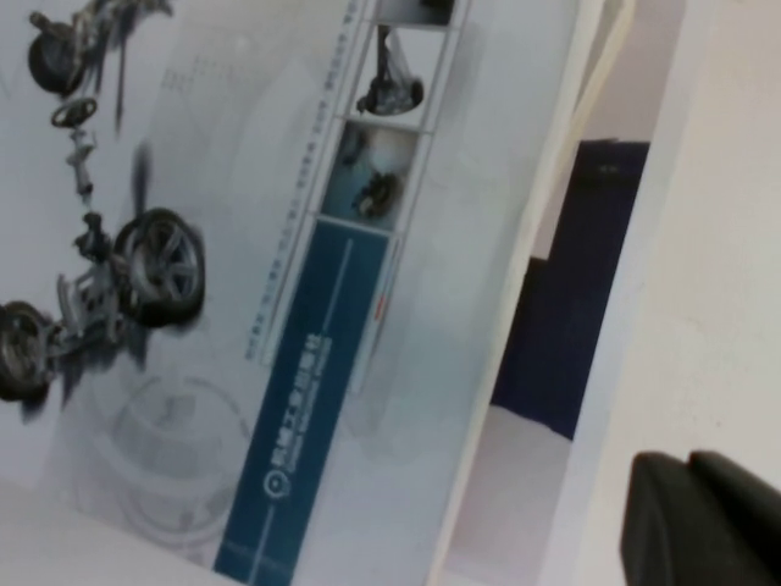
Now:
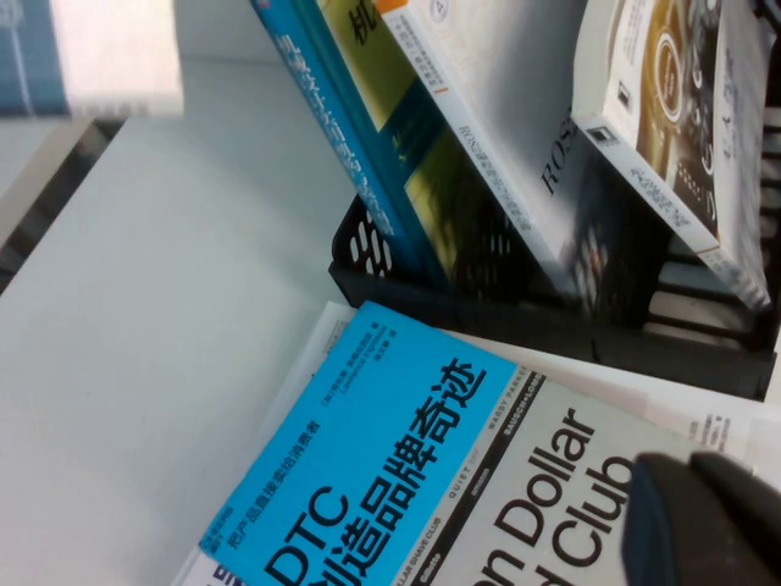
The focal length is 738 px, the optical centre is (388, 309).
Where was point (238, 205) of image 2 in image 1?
out of view
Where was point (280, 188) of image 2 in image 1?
out of view
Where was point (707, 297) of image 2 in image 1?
out of view
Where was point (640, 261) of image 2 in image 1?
out of view
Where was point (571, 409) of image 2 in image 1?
out of view
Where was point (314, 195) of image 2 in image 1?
out of view
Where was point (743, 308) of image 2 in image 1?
out of view
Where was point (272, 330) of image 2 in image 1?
out of view
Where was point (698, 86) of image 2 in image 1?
out of view
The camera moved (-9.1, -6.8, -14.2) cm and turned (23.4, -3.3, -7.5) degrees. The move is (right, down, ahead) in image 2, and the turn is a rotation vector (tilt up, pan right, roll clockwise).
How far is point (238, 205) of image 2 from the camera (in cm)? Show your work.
In image 1: out of view, so can't triangulate
Estimated depth: about 66.2 cm
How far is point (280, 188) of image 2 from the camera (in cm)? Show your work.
In image 1: out of view, so can't triangulate
Estimated depth: about 66.1 cm
